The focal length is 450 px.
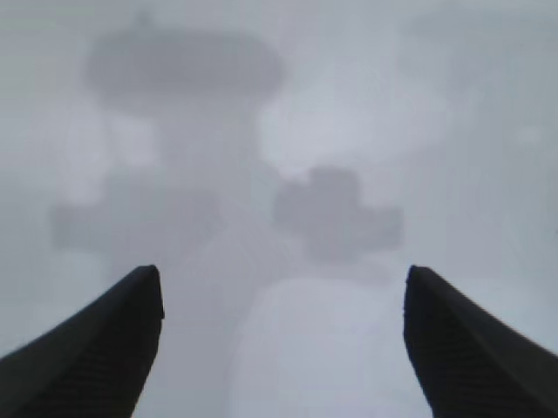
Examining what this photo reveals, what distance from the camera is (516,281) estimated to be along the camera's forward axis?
241 mm

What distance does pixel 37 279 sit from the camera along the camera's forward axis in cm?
23.7

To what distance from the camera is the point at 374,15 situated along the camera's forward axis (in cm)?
21.7

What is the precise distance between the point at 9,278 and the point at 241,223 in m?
0.125

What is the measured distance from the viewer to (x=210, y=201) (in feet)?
0.758

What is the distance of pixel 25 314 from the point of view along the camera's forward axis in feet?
0.790

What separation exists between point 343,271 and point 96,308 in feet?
0.528

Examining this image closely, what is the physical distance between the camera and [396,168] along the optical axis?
0.230 meters

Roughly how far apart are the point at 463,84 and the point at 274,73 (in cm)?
9.4

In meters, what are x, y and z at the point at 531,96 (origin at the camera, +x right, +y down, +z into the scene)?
(0.123, -0.051, 0.226)

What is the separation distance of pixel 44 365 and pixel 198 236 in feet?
0.526

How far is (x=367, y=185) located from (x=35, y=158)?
0.167 m

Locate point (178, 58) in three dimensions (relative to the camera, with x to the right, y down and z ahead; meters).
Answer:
(-0.051, -0.067, 0.218)

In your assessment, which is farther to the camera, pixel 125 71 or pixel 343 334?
pixel 343 334

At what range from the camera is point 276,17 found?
0.709ft

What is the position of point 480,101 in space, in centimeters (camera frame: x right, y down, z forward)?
(9.8, -4.8, 22.6)

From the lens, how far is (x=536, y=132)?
229mm

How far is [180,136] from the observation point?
22.5 cm
